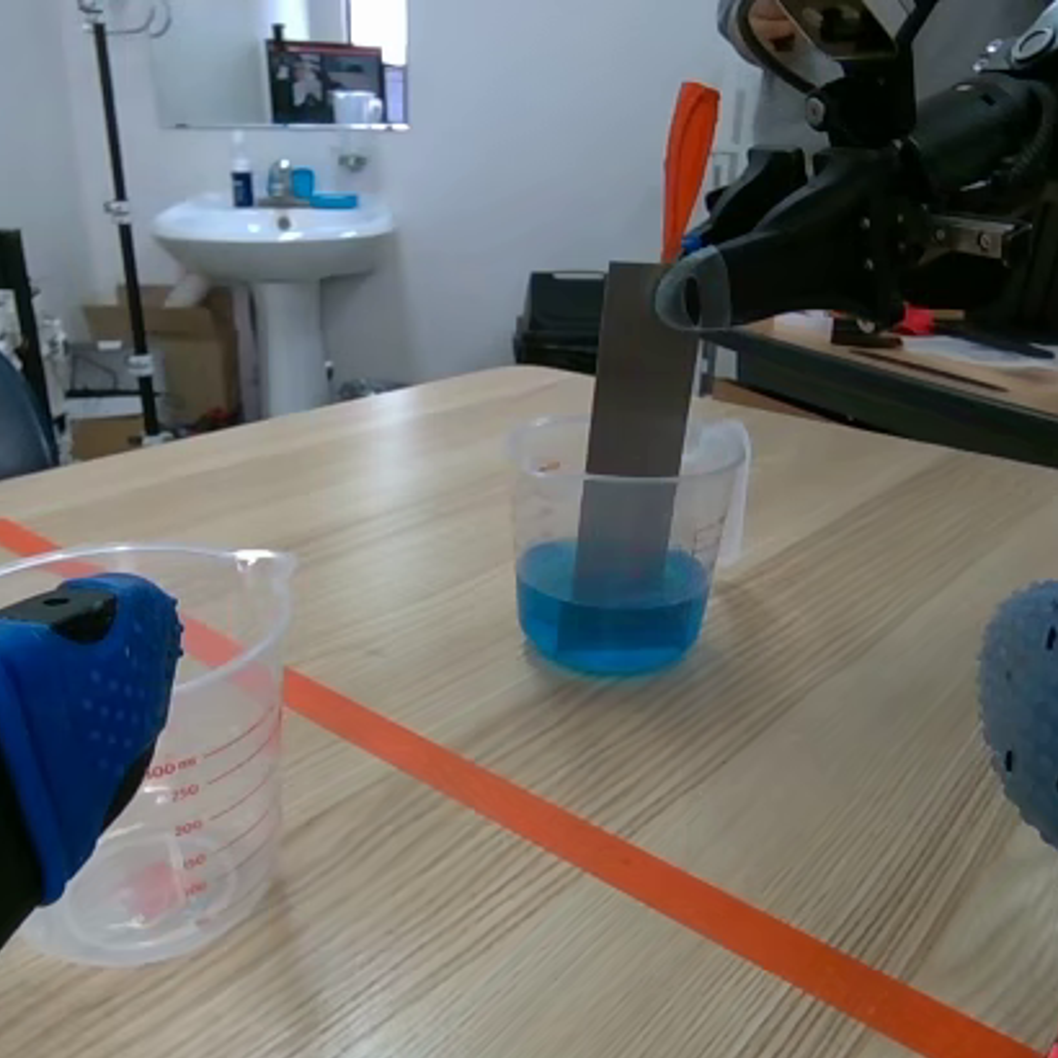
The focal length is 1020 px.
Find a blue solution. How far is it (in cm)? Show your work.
Pixel: (605, 630)
Edges: (519, 604), (702, 617)
Apparent size = sqrt((702 - 519)^2 + (617 - 604)^2) = 183 px
Actual size ≈ 7.3 cm
Distance from the camera = focal length * actual size / apparent size = 1020 * 7.3 / 183 = 40.7 cm
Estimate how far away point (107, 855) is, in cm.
23.3
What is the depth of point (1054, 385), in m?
0.86
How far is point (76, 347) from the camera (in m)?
2.35
